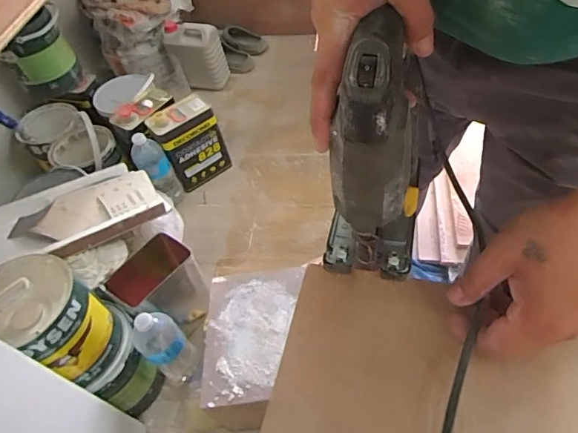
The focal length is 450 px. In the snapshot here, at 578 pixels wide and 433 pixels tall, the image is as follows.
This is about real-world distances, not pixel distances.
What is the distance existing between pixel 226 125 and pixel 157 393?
0.92 m

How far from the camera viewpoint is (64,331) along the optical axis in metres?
0.79

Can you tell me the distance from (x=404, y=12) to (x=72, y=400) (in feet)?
2.83

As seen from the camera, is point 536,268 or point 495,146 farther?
point 495,146

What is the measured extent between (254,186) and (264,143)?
18.0cm

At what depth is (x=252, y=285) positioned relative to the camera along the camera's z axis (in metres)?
0.95

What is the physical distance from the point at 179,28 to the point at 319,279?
1.46m

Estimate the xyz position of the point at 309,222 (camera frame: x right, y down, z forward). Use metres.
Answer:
(0.062, 0.015, 1.269)

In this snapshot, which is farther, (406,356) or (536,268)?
(406,356)

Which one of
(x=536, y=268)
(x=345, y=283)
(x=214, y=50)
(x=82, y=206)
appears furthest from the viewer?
(x=214, y=50)

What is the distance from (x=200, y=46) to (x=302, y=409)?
57.60 inches

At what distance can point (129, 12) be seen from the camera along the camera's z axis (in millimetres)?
1538

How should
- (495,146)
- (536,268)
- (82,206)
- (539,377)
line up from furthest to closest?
(82,206)
(495,146)
(539,377)
(536,268)

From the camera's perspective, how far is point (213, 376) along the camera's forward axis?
86.3 centimetres

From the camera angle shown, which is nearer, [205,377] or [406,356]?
[406,356]

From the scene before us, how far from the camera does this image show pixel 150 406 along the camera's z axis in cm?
108.4

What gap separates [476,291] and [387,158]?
0.12 metres

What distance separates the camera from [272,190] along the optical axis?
1389 millimetres

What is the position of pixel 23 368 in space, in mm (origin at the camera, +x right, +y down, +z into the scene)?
(-393, 224, 781)

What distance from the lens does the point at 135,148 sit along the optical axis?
126.5 cm

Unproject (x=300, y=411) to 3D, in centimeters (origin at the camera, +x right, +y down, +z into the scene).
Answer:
(1.1, 13.6, 33.8)

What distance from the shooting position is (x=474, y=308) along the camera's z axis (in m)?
0.34

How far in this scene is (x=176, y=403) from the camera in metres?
1.09
